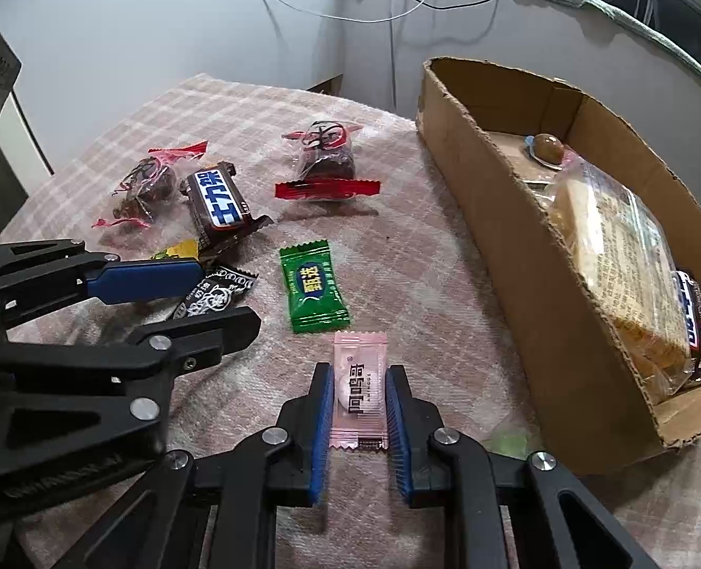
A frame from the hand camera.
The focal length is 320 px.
The camera sees the spot at <159, 53> at a depth of 0.283 meters.
As the crow flies, the spot at <159, 53> to the spot at <430, 371> is 0.465 meters.
The estimated depth of the spot at <372, 92> from the camera is 0.632 meters.
